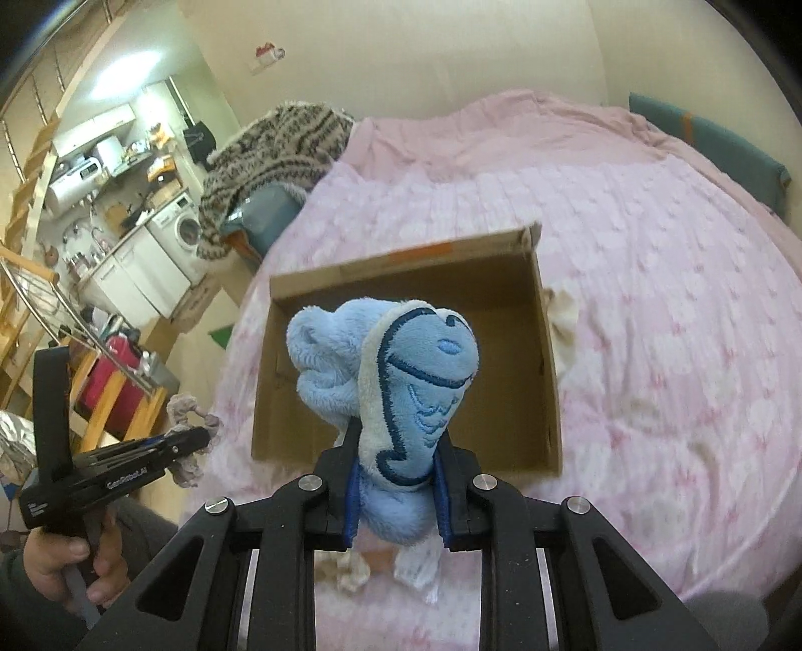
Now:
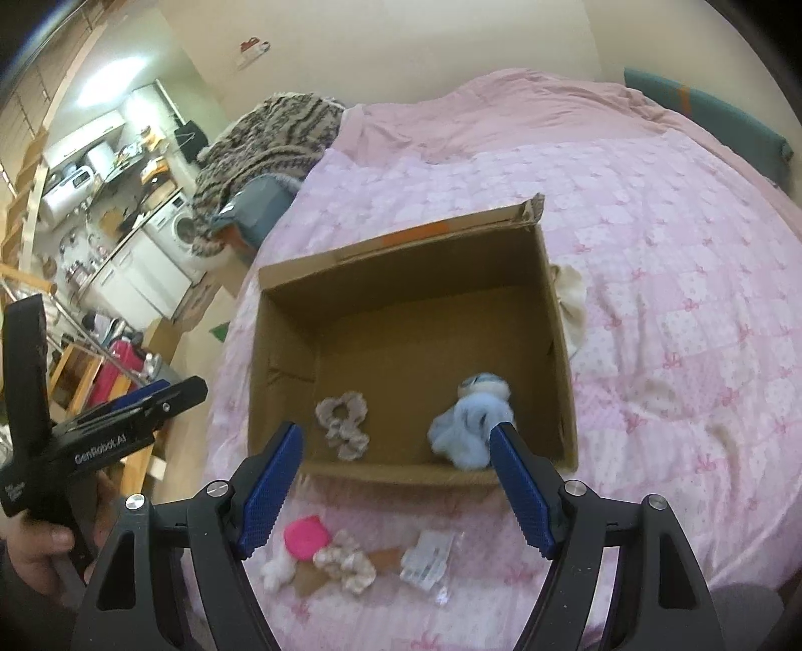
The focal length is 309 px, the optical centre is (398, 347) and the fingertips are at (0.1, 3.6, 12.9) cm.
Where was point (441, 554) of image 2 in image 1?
[432, 556]
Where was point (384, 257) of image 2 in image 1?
[389, 274]
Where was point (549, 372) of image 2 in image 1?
[539, 388]
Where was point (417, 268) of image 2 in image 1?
[422, 286]
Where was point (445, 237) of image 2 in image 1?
[448, 259]
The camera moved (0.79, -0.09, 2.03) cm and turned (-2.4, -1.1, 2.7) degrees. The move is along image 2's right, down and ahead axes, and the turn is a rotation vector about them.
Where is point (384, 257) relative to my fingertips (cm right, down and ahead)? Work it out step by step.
Same point in image 1: (389, 274)
Lens distortion: small
With the camera's turn undone = (389, 274) rotated by (2.4, 1.1, -2.7) degrees = (391, 261)
Shift in x = 391 − 384 = 7 px, too small to triangulate
Depth by eye ≈ 25.6 cm
Right of the camera ≈ -1.2 cm
Down from the camera ≈ -7.7 cm
From the fingertips = (right, down, depth) − fingertips = (-1.2, -7.7, 25.6) − (0.1, 3.6, 12.9) = (-1.3, -11.3, 12.7) cm
If I closed now, would that point be between the fingertips? no
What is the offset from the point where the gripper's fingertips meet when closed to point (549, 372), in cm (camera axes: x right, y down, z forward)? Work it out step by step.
Same point in image 1: (539, 388)
Lens distortion: small
With the camera's turn undone = (539, 388) rotated by (2.4, 1.1, -2.7) degrees = (547, 368)
Shift in y = 368 − 372 = -4 px, too small to triangulate
Depth by eye ≈ 26.6 cm
Right of the camera ≈ 14.2 cm
Down from the camera ≈ 2.3 cm
From the fingertips = (right, down, depth) − fingertips = (14.2, 2.3, 26.6) − (0.1, 3.6, 12.9) = (14.1, -1.3, 13.7) cm
If I closed now, would that point be between the fingertips? no
